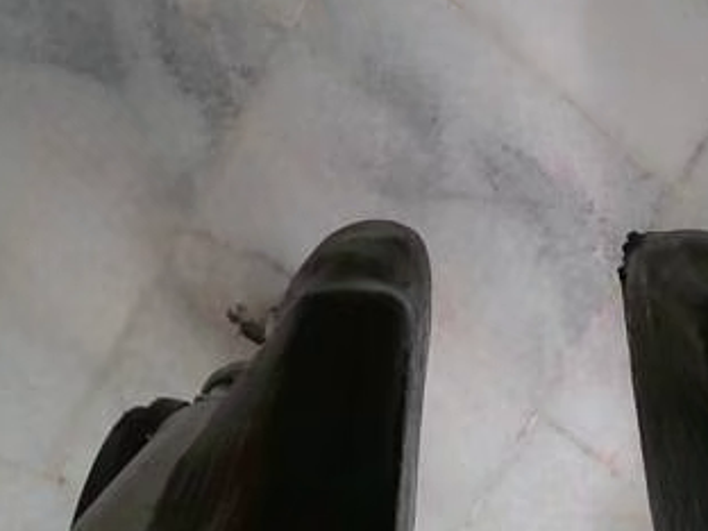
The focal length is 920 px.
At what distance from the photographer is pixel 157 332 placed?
666mm

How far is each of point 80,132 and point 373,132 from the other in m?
0.20

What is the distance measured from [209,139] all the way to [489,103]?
19.5 cm

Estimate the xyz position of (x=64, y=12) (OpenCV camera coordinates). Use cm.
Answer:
(-19.6, -17.4, 63.9)

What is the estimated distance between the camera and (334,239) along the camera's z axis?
0.304ft

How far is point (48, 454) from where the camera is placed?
68.2 centimetres

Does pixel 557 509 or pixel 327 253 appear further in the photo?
pixel 557 509

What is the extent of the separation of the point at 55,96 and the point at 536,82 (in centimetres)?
33.1

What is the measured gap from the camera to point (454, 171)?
0.64 meters

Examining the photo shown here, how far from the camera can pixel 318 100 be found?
63.4cm

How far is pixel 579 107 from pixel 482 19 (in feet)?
0.30

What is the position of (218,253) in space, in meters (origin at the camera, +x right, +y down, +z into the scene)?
(-0.093, -0.010, 0.654)

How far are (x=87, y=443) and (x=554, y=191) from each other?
1.226 ft

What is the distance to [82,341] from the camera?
67.0 centimetres

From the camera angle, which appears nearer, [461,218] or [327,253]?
[327,253]

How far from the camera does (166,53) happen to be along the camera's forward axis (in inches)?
25.10

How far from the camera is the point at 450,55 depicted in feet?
2.05

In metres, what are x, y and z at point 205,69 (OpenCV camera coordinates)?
(-0.101, -0.136, 0.637)

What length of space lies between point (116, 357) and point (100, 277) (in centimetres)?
5.7

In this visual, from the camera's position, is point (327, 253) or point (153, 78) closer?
point (327, 253)

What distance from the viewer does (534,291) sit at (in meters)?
0.65
